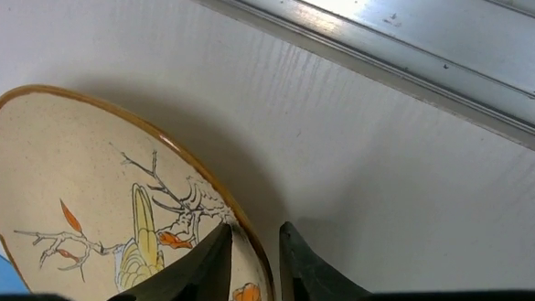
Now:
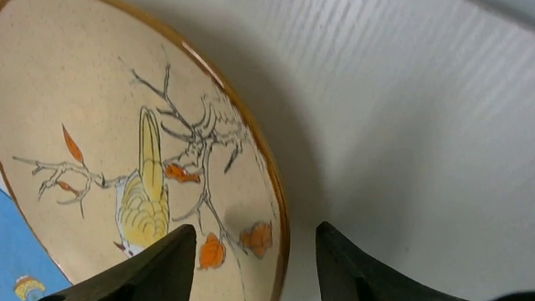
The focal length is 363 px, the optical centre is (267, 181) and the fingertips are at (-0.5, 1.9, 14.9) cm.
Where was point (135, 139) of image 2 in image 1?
[129, 211]
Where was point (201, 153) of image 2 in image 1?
[191, 222]
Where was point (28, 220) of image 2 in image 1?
[30, 286]
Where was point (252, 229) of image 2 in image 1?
[243, 288]
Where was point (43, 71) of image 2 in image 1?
[40, 155]
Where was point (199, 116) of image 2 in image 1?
[186, 192]
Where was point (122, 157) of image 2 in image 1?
[118, 227]
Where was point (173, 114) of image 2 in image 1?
[162, 190]
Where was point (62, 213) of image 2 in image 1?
[63, 278]
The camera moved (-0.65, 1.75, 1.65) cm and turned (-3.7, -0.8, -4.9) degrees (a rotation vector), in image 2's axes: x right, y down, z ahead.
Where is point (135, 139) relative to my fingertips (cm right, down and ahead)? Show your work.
Same point in image 1: (129, 211)
Lens distortion: small
Without the rotation = (129, 211) rotated by (3.7, 0.8, 4.9) degrees = (134, 176)
Shift in y = 176 - 139 = 37 px
Pixels from centre = 176 - 181 = -5 px
Depth = (focal length * move down - pixels from centre * move ahead) / shift = (363 * 1.75 - (-5) * 1.65) / 37 = (635.25 - (-8.25)) / 37 = 643.5 / 37 = 17.4 cm
Right of the camera = (x - centre x) * depth / focal length = (135 - 267) * 17.4 / 363 = -6.3 cm
Down from the camera = (y - centre y) * depth / focal length = (139 - 181) * 17.4 / 363 = -2.0 cm
Offset = (right, down, depth) - fingertips = (-6.3, -2.0, 17.4) - (-0.5, 1.9, 14.9) = (-5.8, -3.9, 2.5) cm
Is that point where the fingertips would close? no
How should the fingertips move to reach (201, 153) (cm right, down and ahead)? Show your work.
Same point in image 1: (191, 222)
Lens distortion: small
Without the rotation = (191, 222) rotated by (3.7, 0.8, 4.9) degrees = (194, 192)
Shift in y = 192 - 153 = 39 px
Pixels from centre = 192 - 181 = 11 px
Depth = (focal length * move down - pixels from centre * move ahead) / shift = (363 * 1.75 - 11 * 1.65) / 39 = (635.25 - 18.15) / 39 = 617.1 / 39 = 15.8 cm
Right of the camera = (x - centre x) * depth / focal length = (201 - 267) * 15.8 / 363 = -2.9 cm
Down from the camera = (y - centre y) * depth / focal length = (153 - 181) * 15.8 / 363 = -1.2 cm
Offset = (right, down, depth) - fingertips = (-2.9, -1.2, 15.8) - (-0.5, 1.9, 14.9) = (-2.4, -3.1, 0.9) cm
Is that point where the fingertips would close? no
